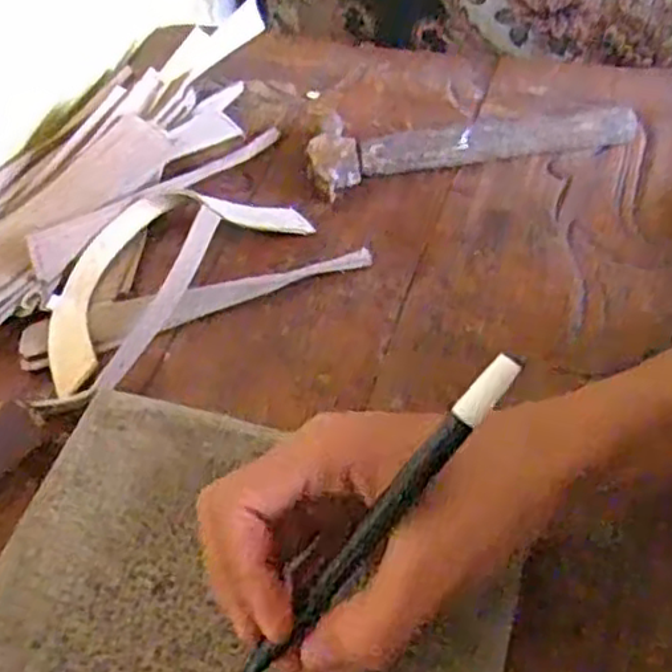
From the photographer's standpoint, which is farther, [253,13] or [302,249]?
[253,13]

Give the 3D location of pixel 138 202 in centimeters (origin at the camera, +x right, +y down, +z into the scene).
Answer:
(-11.7, -8.0, 49.3)

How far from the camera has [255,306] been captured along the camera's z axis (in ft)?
1.54

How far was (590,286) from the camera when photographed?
46.3cm

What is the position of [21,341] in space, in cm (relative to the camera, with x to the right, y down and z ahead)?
(-17.3, 0.2, 46.2)

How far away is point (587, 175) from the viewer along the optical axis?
0.52 metres

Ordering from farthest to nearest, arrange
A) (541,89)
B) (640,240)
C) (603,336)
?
(541,89)
(640,240)
(603,336)

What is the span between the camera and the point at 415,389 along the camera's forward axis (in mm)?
432

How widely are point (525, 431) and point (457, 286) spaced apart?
170 mm

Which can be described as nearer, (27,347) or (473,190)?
(27,347)

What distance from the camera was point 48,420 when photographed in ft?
1.36

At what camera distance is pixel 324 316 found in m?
0.46

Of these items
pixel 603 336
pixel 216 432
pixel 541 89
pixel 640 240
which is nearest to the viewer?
pixel 216 432

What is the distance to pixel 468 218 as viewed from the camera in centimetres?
51.1

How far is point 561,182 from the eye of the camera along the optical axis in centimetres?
51.8

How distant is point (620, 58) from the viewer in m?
0.60

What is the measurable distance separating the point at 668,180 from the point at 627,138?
0.125 feet

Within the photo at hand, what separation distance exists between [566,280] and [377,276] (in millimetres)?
109

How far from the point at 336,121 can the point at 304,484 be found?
34.6 cm

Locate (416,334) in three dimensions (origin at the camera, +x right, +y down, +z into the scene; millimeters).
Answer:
(45, -1, 451)

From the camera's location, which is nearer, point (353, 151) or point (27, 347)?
point (27, 347)

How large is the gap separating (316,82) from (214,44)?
8.0cm

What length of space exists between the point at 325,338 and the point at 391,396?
52 millimetres
